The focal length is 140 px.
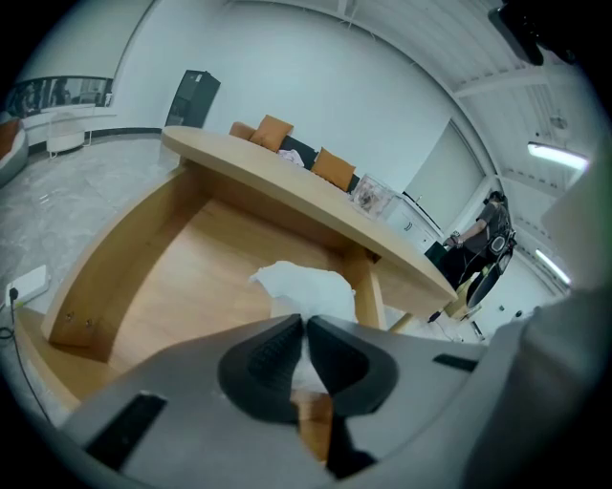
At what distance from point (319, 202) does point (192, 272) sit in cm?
18.4

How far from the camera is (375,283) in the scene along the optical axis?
0.205 metres

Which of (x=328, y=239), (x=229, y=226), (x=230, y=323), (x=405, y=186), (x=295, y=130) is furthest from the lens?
(x=405, y=186)

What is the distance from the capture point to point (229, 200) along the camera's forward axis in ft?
0.795

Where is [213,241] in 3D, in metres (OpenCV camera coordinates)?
(-0.133, -0.006, 0.190)

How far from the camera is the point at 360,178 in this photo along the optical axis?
181.3 cm

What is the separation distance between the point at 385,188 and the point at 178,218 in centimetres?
39.1

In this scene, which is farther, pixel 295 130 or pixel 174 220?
pixel 295 130

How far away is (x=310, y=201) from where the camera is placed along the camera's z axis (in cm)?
16.4

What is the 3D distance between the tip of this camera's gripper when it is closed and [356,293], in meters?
0.134

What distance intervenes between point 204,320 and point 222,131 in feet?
8.044

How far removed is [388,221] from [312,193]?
176.5 centimetres

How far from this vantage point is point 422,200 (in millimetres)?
2031

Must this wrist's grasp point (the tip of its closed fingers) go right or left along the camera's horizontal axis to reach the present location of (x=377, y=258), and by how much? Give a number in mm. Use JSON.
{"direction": "right", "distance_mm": 121}

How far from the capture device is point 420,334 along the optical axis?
840 millimetres

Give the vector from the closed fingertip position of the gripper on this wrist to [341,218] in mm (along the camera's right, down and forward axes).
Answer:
(40, -88, 73)

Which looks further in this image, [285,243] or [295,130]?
[295,130]

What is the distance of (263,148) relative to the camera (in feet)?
1.553

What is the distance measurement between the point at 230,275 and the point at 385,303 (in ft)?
1.146

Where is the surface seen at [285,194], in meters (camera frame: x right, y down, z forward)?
(-0.022, -0.058, 0.158)

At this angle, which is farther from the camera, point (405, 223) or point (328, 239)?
point (405, 223)

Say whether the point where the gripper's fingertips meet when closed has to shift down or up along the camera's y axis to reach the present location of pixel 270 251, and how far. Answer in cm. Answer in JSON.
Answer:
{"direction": "up", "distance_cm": 4.3}

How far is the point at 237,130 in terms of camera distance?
3.630 ft

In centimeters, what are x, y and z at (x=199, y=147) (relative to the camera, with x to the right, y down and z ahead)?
(-13.1, -12.1, 13.5)

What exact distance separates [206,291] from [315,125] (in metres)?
2.102

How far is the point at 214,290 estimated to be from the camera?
15.1cm

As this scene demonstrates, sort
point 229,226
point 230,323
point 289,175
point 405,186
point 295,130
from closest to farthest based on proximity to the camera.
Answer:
1. point 230,323
2. point 229,226
3. point 289,175
4. point 295,130
5. point 405,186
